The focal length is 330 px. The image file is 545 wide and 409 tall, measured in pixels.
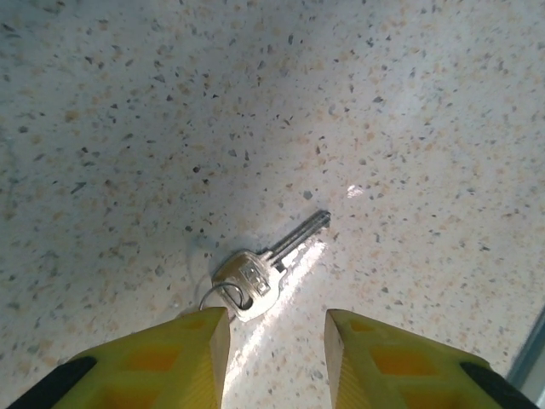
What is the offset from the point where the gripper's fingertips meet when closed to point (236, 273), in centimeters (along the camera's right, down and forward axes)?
(-1.5, -0.8, 3.1)

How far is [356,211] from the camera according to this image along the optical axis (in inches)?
5.46

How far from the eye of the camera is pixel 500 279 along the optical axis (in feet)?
0.554

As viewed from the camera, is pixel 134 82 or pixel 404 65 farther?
pixel 404 65

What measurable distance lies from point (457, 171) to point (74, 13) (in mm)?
163

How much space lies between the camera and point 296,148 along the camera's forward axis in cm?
12.8

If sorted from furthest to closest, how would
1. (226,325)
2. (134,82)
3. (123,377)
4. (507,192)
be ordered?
(507,192) → (134,82) → (226,325) → (123,377)

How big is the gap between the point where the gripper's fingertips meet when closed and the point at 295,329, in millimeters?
46

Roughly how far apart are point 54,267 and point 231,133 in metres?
0.074

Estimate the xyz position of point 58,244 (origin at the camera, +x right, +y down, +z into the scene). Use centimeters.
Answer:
(-6.9, 1.3, 10.6)

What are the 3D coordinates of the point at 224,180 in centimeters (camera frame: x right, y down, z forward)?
(-1.7, -0.9, 12.1)

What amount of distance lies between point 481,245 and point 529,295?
0.154ft

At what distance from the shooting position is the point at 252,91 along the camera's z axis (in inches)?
4.76

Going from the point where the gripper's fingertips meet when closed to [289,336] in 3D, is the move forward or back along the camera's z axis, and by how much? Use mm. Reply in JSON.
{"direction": "forward", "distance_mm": 41}

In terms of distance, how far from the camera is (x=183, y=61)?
113mm

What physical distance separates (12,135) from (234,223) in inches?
2.94

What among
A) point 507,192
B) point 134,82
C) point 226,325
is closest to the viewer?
point 226,325

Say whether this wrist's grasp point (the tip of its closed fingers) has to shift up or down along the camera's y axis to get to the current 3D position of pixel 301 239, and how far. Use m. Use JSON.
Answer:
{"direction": "up", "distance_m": 0.020}

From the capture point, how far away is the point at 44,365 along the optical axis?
10.8 centimetres

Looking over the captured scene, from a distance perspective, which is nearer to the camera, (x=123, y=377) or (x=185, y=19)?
(x=123, y=377)

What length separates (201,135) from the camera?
117 millimetres

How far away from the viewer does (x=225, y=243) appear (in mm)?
123

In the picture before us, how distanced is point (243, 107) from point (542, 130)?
157mm

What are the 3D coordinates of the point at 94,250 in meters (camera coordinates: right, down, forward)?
(-0.059, 0.016, 0.109)

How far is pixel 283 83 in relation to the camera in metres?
0.124

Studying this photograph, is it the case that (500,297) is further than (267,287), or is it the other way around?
(500,297)

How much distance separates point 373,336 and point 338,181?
0.073m
